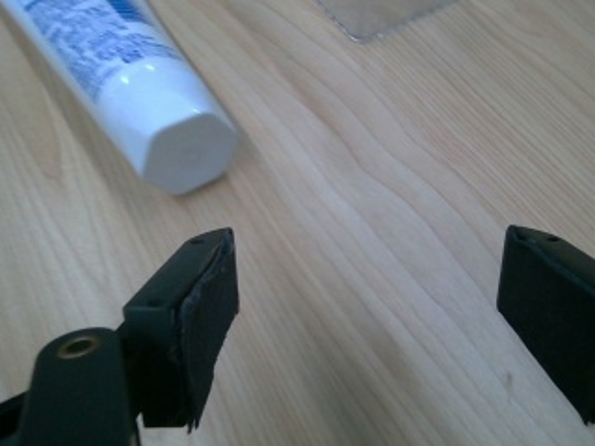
> quick q: pixel [93, 145] farther from cam than pixel [449, 314]?
yes
> So which is further, pixel [88, 309] or pixel [540, 294]?
pixel [88, 309]
> Work out how far pixel [110, 357] is from the camera's viewpoint. [centimeters]
6.3 cm
> Please report the distance between the lens and pixel [277, 244]. [centimeters]
15.5 cm
> Find the depth of pixel [463, 285]. [centimeters]
14.6 cm
